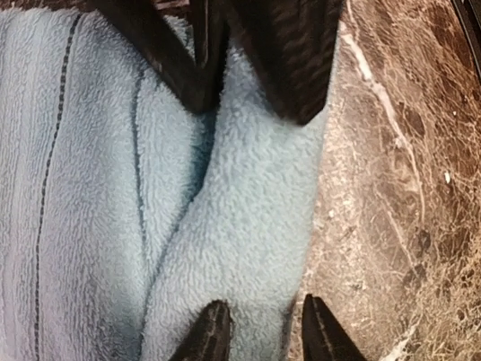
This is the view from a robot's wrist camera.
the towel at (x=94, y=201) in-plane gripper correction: Left 6.0cm, then up 3.0cm
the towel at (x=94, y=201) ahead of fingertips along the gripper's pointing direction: 1.9cm
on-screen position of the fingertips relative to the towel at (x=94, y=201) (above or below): Below
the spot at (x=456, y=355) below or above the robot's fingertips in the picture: Below
